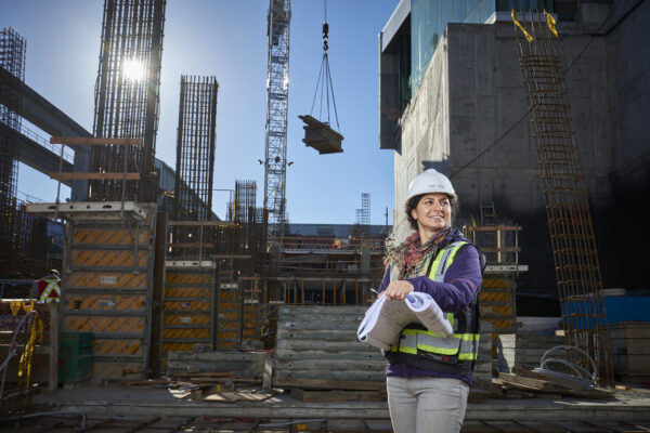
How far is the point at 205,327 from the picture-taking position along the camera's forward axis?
15.5 meters

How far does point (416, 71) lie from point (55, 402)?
33.0 m

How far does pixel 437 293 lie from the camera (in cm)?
233

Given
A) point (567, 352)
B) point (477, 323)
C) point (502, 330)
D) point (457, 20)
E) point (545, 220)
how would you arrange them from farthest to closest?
point (457, 20)
point (545, 220)
point (502, 330)
point (567, 352)
point (477, 323)

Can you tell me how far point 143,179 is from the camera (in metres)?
17.3

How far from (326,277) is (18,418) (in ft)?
77.1

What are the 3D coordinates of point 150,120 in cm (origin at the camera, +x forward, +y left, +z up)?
(1898, 573, 314)

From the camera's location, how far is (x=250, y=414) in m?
7.63

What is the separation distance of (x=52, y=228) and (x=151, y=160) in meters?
20.3

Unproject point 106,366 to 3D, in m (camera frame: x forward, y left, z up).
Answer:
(10.33, 3.89, -2.67)

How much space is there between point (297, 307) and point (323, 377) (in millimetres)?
1210

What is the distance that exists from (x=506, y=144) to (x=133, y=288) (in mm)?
20484

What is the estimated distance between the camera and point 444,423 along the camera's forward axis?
242 cm

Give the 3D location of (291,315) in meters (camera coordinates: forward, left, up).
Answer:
(9.51, 0.54, -1.63)

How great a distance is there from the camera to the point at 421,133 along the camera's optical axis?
33.0 meters

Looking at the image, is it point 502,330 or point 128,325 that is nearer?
point 128,325

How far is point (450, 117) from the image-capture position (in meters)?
27.0

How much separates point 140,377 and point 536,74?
66.1 feet

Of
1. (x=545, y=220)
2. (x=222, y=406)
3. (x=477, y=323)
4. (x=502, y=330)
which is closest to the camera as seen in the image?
(x=477, y=323)

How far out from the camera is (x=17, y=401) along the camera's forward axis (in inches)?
283

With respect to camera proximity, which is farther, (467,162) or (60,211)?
(467,162)

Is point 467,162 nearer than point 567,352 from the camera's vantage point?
No

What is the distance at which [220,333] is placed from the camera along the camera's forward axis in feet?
65.9
